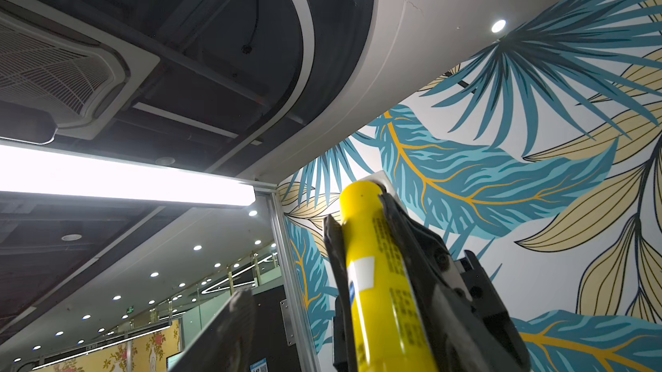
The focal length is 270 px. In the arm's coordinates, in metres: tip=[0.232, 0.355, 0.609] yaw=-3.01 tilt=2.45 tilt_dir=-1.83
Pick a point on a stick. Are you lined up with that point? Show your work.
Stick: at (378, 286)
Spot straight below the gripper: (347, 322)
Error right in the image ≈ 0.013 m
Error up in the image ≈ -0.002 m
Image right, in the arm's axes = (cos(yaw), sin(yaw)) = (cos(-3.01), sin(-3.01)) = (-0.991, -0.131)
Image up, in the arm's axes = (-sin(yaw), cos(yaw)) = (0.131, -0.991)
Move = error right × image right + error up × image up = 0.013 × (-0.991, -0.131) + (-0.002) × (0.131, -0.991) = (-0.013, 0.000) m
Goal = tip + move = (0.232, 0.355) + (-0.013, 0.000) = (0.219, 0.355) m
Distance to move = √((-0.013)² + 0.000²) = 0.013 m
Lined up (within 0.02 m)? 0.013 < 0.02, so yes
